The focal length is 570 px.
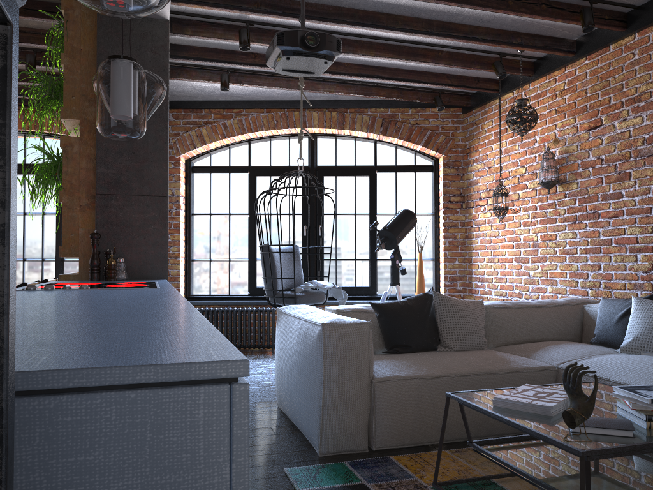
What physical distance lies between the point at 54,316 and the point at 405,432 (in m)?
2.17

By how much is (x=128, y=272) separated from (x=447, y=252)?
3.82 metres

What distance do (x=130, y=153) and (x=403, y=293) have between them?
4106 cm

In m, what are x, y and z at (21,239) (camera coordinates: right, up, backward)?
(-21.00, 0.63, -38.91)

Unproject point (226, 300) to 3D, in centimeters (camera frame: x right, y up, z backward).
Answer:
(-114, -58, -641)

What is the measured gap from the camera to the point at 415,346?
3.41m

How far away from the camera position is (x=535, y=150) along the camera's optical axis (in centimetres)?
508

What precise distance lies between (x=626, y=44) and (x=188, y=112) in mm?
4284

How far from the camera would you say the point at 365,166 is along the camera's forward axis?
6.51m

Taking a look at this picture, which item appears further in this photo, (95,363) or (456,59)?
(456,59)

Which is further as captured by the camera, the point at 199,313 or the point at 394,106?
the point at 394,106

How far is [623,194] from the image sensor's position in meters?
4.14

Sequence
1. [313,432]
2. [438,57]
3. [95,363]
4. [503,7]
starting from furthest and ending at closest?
[438,57] > [503,7] > [313,432] > [95,363]

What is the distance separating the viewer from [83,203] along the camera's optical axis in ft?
11.1

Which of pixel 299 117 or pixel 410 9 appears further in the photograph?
pixel 299 117

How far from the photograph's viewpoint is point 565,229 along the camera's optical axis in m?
4.72

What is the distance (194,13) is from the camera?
406 cm

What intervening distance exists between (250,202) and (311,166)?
2.65ft

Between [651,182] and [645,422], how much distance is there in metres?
2.63

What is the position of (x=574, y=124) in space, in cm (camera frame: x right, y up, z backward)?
(203, 101, -462)

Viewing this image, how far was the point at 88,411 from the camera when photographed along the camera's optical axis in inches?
20.6

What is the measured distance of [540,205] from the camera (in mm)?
5015

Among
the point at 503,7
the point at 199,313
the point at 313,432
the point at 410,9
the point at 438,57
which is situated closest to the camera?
the point at 199,313
